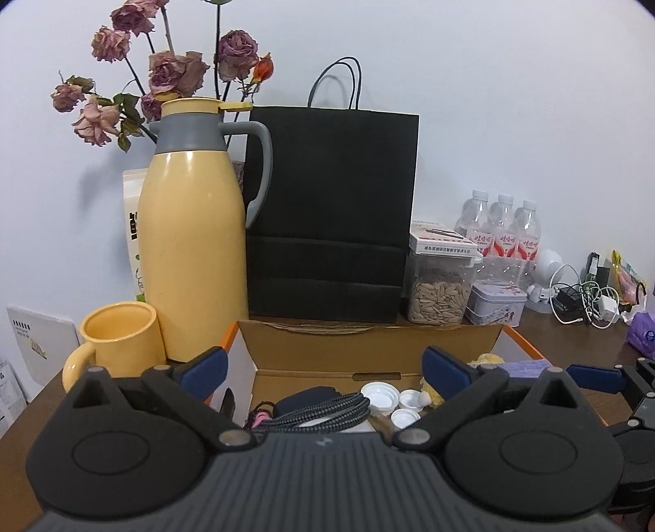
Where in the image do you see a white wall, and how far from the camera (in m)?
(491,102), 0.476 m

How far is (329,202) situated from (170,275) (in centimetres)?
24.7

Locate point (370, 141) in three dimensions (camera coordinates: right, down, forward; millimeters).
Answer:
(65, -190, 410)

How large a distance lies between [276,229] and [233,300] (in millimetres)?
143

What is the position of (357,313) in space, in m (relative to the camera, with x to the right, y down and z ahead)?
(0.050, 0.064, 0.484)

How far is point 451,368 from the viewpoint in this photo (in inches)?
4.34

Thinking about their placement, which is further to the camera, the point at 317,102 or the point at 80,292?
the point at 80,292

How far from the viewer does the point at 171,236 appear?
29.7cm

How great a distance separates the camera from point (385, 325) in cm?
48.3

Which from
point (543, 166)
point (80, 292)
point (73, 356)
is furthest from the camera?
point (80, 292)

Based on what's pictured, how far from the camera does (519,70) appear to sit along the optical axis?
445 mm

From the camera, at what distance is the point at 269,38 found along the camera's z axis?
0.443 m

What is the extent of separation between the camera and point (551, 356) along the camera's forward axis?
1.262 feet

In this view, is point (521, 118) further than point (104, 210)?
No

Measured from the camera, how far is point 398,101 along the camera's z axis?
0.486m

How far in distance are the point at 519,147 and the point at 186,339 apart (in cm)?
68.4

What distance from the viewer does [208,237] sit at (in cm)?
31.4

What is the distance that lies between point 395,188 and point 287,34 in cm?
36.6
